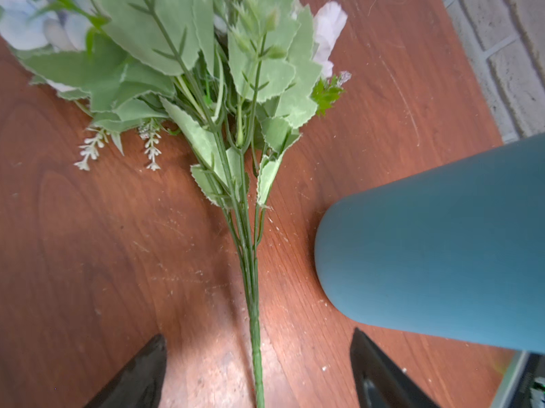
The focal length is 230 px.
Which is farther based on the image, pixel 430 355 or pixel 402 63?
pixel 402 63

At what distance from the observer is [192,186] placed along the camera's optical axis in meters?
0.155

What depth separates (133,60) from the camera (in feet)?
0.362

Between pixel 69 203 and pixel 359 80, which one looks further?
pixel 359 80

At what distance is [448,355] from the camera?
0.237 m

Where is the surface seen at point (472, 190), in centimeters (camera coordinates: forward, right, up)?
(10.2, 8.4, 0.5)

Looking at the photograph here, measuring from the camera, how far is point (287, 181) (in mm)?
194

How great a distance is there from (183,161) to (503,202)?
0.537 ft

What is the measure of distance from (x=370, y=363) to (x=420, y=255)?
0.060 metres

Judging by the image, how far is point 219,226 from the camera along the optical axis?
0.518 ft

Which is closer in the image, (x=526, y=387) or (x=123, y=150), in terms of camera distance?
(x=123, y=150)

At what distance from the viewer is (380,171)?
25.4 cm

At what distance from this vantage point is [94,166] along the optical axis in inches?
5.13

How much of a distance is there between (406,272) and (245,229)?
8.8 centimetres

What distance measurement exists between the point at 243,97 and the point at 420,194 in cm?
10.6

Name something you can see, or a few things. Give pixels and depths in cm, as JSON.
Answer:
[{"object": "teal cylindrical vase", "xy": [451, 247], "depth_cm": 10.3}, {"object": "brown wooden table", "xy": [44, 247], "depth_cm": 11.2}]

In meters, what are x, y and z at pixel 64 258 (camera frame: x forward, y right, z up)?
(0.114, -0.110, -0.027)

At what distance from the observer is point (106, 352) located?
0.114 m
